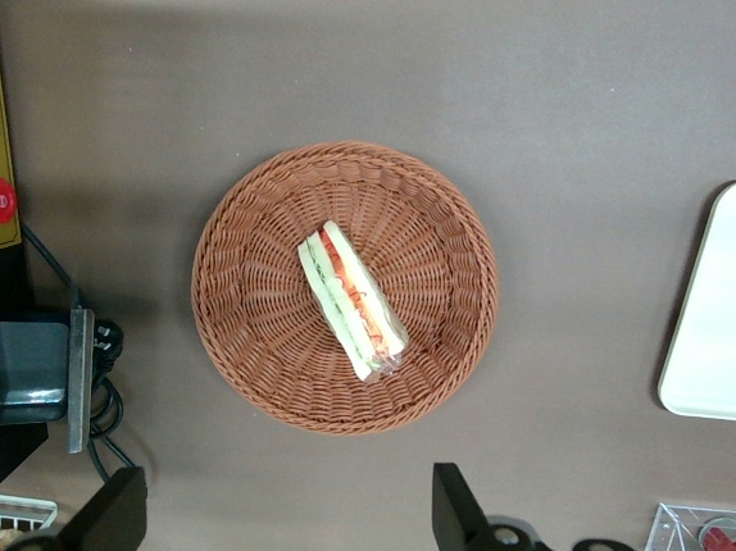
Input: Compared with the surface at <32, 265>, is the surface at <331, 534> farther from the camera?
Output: Yes
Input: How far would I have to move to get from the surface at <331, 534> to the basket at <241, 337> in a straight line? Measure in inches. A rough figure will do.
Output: 11 inches
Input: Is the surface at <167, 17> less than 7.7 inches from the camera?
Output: No
